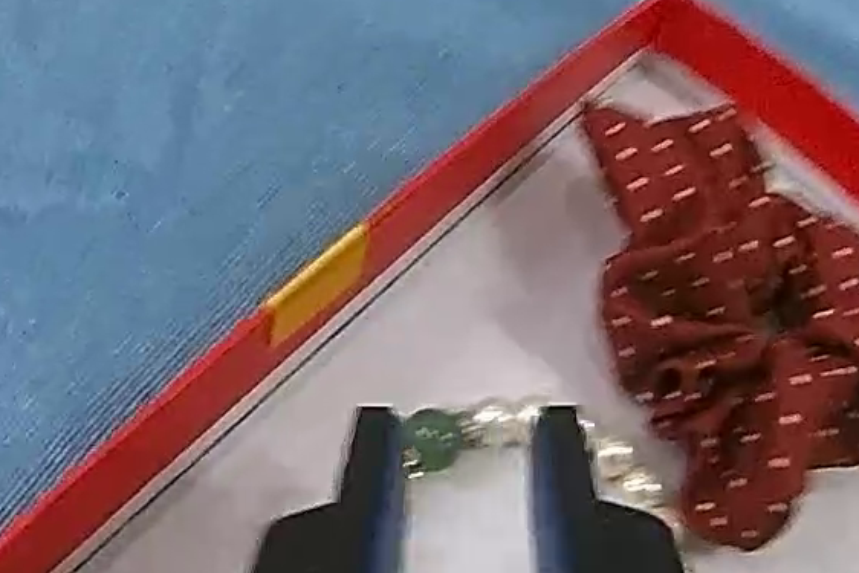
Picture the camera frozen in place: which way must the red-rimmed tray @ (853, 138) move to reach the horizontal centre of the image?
left

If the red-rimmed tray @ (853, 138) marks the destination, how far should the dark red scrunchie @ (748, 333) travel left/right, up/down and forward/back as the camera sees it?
right by 1.9 inches; up by 1.7 inches; forward by 2.3 inches

